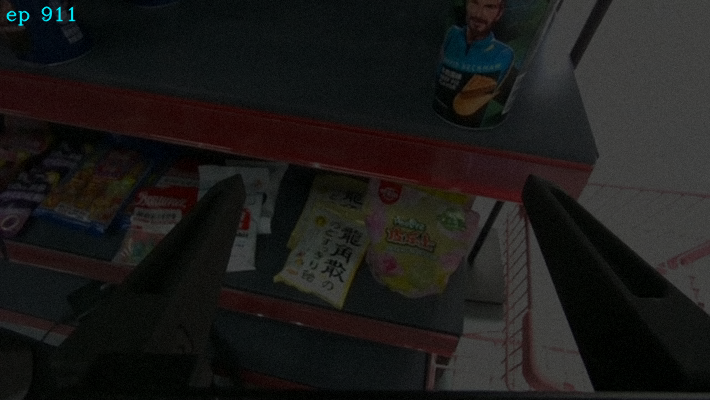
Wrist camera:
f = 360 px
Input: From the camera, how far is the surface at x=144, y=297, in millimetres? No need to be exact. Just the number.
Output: 75
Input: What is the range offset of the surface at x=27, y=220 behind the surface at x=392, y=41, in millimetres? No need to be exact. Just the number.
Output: 348
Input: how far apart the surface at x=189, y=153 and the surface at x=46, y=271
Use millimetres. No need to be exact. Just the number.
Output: 651
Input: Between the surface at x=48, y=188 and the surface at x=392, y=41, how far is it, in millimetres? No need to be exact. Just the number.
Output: 796
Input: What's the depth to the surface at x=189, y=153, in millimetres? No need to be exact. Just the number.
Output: 852
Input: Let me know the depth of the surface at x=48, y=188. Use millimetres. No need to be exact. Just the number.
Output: 777
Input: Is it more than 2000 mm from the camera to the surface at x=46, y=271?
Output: No.
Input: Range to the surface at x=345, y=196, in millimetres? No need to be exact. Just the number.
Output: 767
